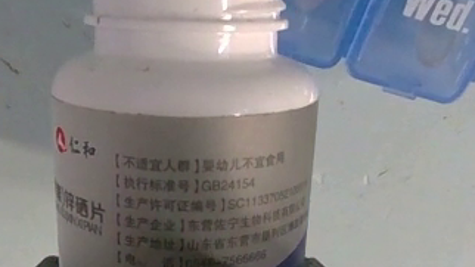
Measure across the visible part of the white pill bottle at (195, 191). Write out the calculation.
Actual size ≈ 4.6 cm
Opposite edges: (55, 191), (309, 191)
Size in pixels = 309 − 55 = 254 px
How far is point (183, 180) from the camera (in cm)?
10.4
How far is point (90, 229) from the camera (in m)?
0.111
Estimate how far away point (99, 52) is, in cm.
10.9
